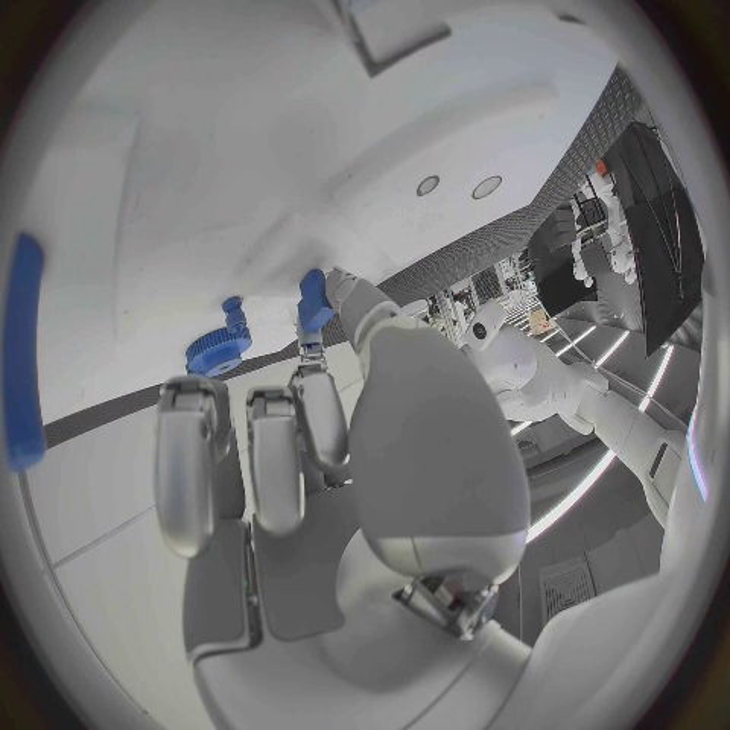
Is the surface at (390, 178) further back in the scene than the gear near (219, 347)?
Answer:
no
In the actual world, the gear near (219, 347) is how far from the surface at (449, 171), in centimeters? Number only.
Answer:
18.9
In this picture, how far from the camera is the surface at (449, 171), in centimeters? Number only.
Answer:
7.9
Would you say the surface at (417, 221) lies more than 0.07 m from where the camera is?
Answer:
yes
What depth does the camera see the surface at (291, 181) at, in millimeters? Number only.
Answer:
67
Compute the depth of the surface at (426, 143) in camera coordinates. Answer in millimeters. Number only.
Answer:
61
